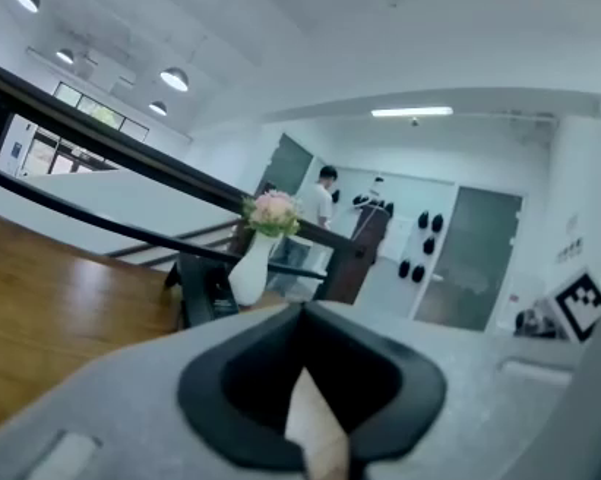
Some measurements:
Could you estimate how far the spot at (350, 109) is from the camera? 223 centimeters
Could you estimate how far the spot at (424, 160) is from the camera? 360 centimeters
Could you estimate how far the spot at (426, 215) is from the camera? 370 centimeters
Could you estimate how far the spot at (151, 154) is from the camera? 59 centimeters
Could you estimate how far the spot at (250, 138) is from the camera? 369 centimeters
